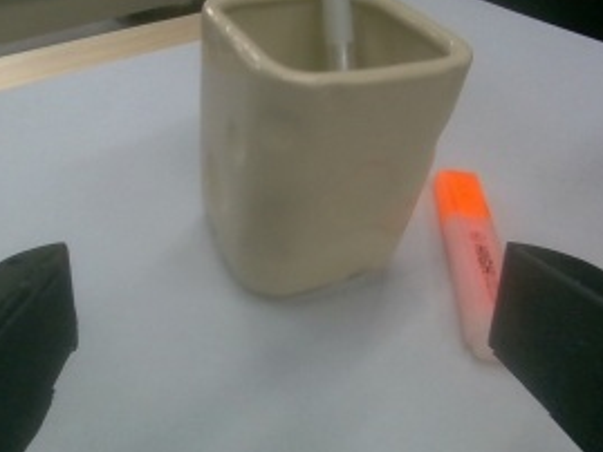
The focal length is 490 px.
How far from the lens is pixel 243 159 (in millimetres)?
171

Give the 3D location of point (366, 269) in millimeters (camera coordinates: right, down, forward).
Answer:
(29, 20, 230)

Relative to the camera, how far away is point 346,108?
15.3cm

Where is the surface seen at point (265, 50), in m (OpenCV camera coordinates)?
(-0.016, -0.076, 0.211)

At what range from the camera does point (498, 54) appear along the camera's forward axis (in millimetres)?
460

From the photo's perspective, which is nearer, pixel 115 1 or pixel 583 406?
pixel 583 406

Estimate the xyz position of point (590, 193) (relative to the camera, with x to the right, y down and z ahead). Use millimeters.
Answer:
(170, -19, 316)

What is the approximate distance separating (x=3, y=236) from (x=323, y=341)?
16.1 cm

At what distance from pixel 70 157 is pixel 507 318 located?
25.4 cm

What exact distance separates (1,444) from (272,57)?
187 millimetres

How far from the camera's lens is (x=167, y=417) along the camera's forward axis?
17.2 cm

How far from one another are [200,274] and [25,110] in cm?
18.4

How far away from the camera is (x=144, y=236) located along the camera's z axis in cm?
23.5

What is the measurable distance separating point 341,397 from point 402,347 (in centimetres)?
3.7

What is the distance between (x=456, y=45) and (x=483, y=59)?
304mm

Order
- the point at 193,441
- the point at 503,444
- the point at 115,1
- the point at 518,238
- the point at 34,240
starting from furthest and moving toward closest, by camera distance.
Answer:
1. the point at 115,1
2. the point at 518,238
3. the point at 34,240
4. the point at 503,444
5. the point at 193,441

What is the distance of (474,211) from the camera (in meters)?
0.266

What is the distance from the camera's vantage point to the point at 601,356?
0.248 ft

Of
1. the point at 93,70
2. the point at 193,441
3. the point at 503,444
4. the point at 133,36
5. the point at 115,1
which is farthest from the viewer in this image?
the point at 115,1

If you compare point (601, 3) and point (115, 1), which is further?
point (115, 1)

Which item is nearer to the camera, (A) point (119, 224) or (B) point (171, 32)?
(A) point (119, 224)

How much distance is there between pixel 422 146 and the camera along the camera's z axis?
184mm

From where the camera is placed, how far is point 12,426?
0.065 meters
